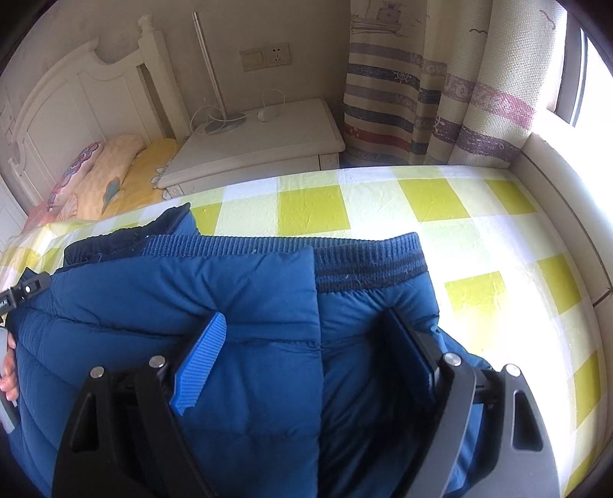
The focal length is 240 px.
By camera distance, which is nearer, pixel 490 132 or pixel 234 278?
pixel 234 278

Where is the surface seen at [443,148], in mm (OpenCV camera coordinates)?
(176, -133, 245)

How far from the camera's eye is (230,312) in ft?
0.353

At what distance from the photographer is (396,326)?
0.095 m

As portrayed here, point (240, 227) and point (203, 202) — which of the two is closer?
point (240, 227)

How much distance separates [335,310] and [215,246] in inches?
3.06

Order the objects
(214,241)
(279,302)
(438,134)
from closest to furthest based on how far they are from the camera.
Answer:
(279,302) < (214,241) < (438,134)

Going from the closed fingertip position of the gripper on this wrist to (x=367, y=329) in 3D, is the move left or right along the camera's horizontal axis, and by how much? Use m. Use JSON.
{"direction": "right", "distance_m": 0.029}

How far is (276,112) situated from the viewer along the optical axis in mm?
686

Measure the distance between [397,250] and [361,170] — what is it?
0.445 feet

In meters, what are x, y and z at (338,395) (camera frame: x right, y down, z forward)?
(0.015, 0.065, 0.094)

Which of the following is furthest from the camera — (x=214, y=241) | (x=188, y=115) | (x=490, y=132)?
(x=188, y=115)

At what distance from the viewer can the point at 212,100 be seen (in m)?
0.719

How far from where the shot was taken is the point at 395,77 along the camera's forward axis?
1.365ft

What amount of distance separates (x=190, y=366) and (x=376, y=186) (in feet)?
0.655

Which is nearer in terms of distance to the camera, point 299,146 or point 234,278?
point 234,278

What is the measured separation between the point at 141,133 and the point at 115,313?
1.008 m

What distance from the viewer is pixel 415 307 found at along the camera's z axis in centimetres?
10.3

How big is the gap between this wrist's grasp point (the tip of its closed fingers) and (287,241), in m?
0.045

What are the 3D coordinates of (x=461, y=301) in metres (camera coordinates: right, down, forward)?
(0.105, 0.033, 0.132)

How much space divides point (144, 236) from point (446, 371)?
0.764 ft

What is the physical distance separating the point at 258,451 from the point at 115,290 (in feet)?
0.381

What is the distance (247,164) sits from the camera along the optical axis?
1.817ft

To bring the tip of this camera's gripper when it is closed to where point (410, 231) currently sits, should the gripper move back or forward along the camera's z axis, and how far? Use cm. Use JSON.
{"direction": "forward", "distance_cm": 4.3}

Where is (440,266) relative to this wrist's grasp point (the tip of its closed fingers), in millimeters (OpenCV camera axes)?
(96, -27, 22)

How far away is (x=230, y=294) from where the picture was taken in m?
0.108

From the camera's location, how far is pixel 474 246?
0.512ft
